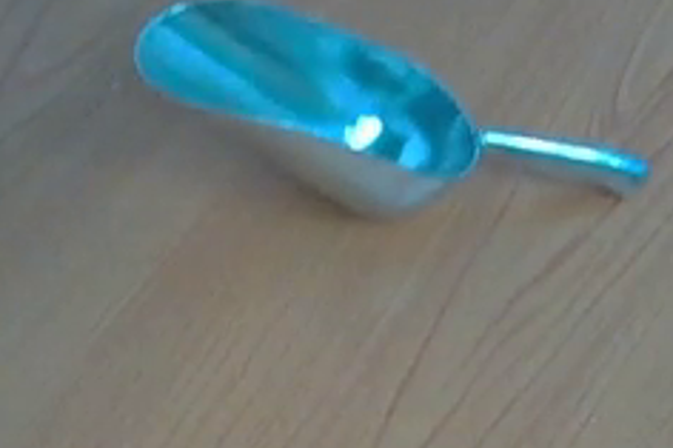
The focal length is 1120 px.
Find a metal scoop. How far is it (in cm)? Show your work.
Location: (320, 118)
Edge pixels: (350, 206), (412, 61)
Size in the image = √((412 − 350)² + (206 − 61)²) = 158 px
True size ≈ 5.4 cm
Depth = focal length × true size ÷ size in the image = 1120 × 5.4 ÷ 158 = 38.3 cm
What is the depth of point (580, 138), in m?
0.41
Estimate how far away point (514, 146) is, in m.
0.40
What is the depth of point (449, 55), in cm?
42.8
